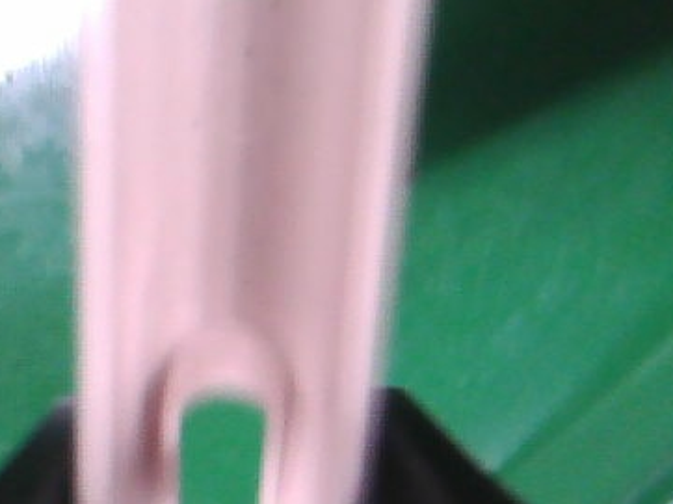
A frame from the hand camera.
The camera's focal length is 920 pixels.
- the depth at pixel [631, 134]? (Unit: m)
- Approximately 0.176 m
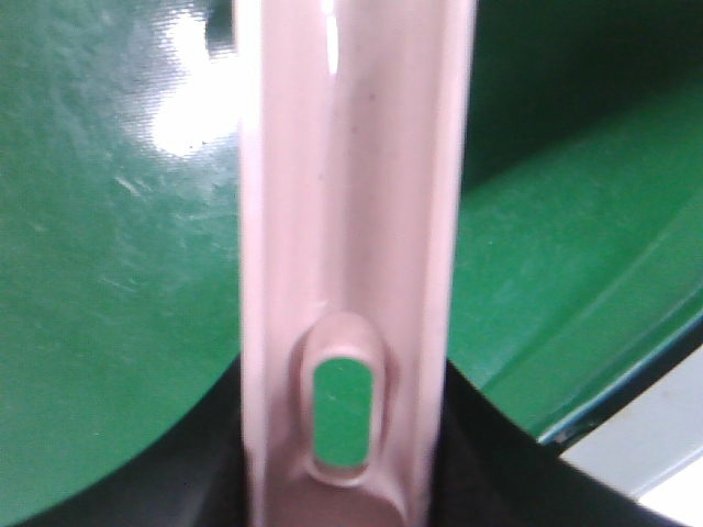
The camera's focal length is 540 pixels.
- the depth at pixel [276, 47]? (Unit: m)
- Approximately 0.096 m
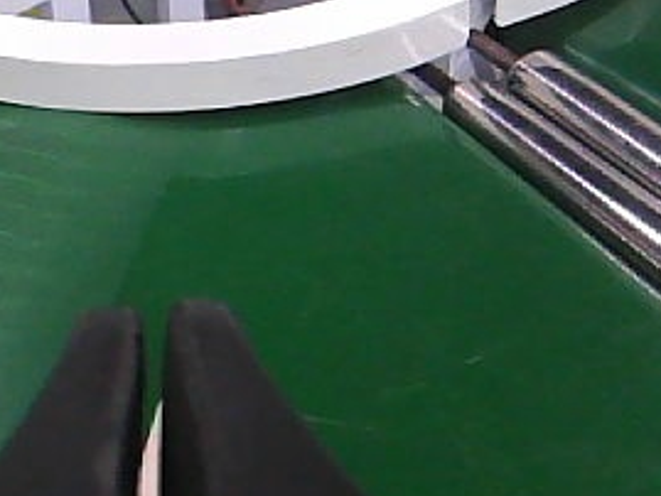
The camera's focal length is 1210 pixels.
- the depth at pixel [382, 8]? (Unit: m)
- Approximately 0.654 m
